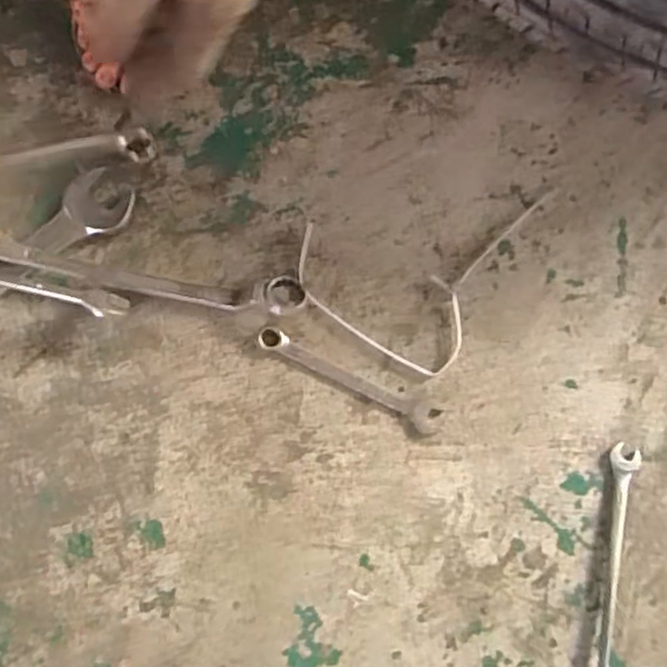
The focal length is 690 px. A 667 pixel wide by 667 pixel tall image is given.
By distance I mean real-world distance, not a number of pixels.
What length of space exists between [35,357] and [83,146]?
0.571 feet

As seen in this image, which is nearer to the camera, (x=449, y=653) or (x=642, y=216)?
(x=449, y=653)

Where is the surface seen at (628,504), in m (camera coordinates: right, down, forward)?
(0.217, 0.126, 0.506)

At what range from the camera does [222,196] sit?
21.50 inches

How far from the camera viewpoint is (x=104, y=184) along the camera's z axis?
54.1 centimetres

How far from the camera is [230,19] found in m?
0.358

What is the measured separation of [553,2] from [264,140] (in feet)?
0.778

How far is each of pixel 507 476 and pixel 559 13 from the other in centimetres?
34.0

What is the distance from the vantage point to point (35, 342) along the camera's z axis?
1.690ft

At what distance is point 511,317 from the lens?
1.746 ft

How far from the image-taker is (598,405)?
52.0 centimetres

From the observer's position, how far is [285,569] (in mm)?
484

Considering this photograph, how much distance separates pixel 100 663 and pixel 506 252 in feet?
1.373

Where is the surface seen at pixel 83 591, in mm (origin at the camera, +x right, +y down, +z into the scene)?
(-173, 178, 477)

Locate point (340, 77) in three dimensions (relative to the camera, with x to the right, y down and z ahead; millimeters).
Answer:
(6, -213, 572)

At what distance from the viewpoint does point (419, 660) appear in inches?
18.74

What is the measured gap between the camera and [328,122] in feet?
1.845

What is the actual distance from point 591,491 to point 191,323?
0.322 meters

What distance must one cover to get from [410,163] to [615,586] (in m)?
0.354

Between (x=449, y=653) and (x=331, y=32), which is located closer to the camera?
(x=449, y=653)

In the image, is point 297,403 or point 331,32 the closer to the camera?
point 297,403
